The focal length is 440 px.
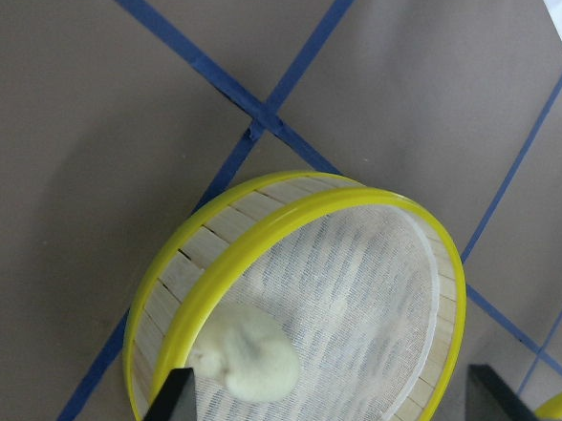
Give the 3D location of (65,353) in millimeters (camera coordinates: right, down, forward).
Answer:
(-114, 76, 236)

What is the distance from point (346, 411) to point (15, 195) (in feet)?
0.846

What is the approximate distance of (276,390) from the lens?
27.2 cm

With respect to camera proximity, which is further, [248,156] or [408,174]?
[408,174]

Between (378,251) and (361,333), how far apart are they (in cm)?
6.4

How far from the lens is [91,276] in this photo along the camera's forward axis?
0.234 metres

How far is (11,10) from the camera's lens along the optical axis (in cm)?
19.2

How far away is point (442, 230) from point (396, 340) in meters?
0.098

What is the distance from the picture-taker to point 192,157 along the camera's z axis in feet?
0.808

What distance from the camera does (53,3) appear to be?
0.198m

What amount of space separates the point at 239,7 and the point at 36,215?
14.9 centimetres

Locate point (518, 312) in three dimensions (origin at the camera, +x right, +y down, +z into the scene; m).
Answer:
(0.256, 0.110, 0.467)

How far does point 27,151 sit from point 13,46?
0.046m

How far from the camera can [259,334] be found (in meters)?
0.261

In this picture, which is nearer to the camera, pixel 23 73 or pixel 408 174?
pixel 23 73

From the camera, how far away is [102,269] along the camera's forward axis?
9.29 inches

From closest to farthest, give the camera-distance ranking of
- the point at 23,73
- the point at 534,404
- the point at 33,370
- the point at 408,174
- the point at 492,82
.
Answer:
the point at 23,73 < the point at 33,370 < the point at 408,174 < the point at 492,82 < the point at 534,404

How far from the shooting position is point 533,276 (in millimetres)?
466

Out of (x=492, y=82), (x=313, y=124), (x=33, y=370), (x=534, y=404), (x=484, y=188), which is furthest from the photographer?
(x=534, y=404)

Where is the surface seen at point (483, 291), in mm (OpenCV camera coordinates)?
(197, 79, 423)

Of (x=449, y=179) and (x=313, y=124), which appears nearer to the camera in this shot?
(x=313, y=124)

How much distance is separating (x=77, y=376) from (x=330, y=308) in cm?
15.4

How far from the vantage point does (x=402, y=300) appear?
0.318 metres
